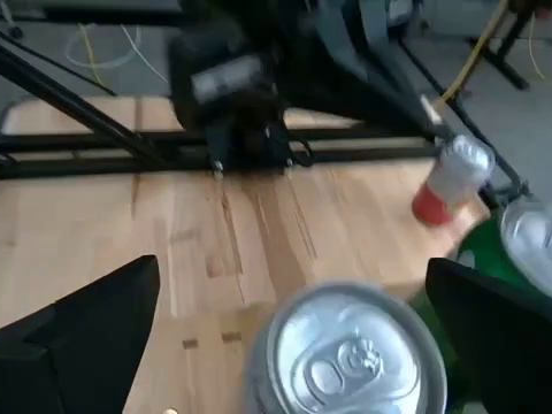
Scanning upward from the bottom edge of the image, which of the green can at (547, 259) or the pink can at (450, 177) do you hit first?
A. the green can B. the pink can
A

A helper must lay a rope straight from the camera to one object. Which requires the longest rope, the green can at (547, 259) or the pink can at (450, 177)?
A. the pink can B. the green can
A

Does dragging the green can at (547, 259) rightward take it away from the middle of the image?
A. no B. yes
B

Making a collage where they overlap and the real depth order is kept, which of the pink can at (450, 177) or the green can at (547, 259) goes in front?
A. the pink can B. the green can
B

